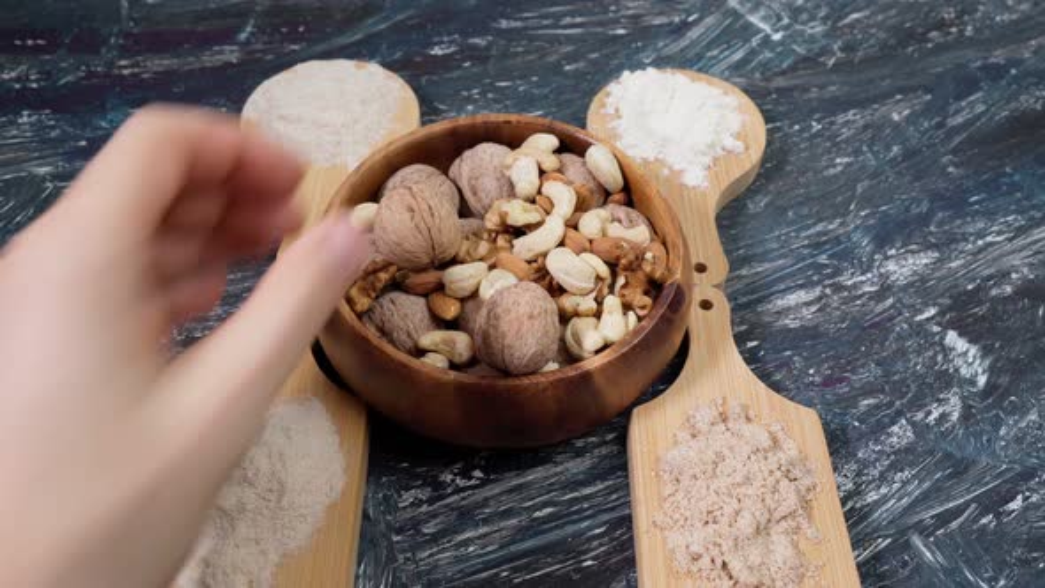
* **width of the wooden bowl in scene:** 5.9 in
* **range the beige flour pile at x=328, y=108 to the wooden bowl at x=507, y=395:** 9.8 in
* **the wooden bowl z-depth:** 21.7 in
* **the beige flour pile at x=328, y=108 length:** 3.3 in
